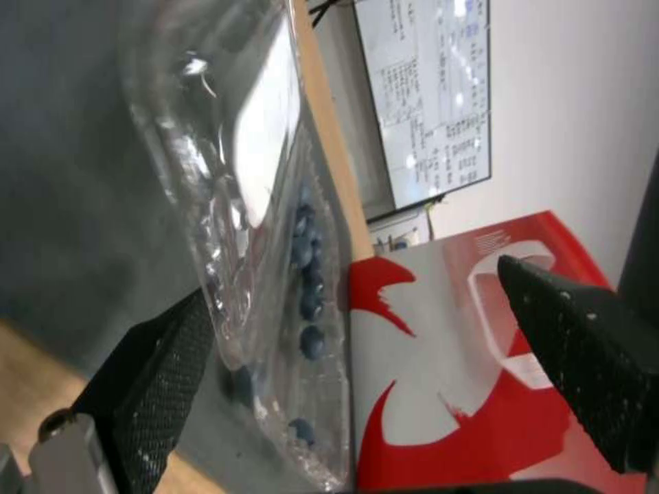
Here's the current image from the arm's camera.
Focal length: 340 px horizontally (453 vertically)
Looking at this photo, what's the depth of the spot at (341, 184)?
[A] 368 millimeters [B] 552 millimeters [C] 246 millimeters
B
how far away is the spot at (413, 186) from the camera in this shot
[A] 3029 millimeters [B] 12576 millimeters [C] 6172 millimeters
A
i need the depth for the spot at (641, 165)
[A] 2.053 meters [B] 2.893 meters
B
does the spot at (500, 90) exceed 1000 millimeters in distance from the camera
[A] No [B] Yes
B
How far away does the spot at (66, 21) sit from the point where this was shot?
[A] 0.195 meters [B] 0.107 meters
B
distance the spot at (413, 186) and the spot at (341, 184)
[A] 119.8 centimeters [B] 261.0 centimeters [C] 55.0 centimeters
B
